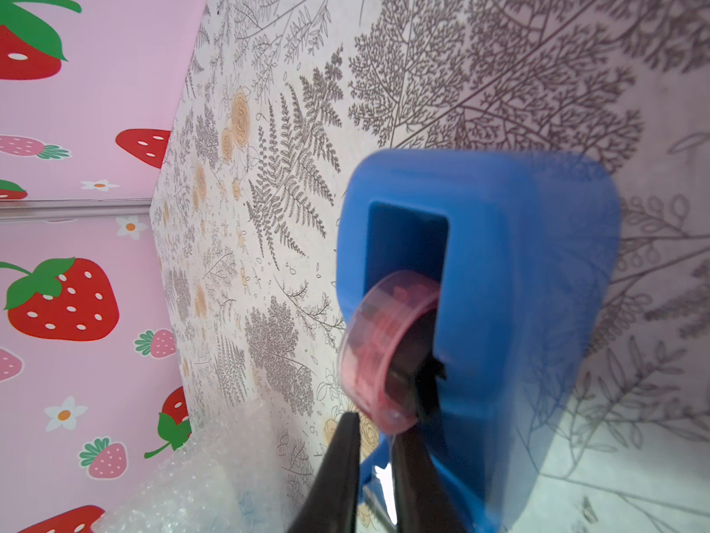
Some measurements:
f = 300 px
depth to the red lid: Not in view.
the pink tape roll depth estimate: 6.5 cm.
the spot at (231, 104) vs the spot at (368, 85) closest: The spot at (368, 85).
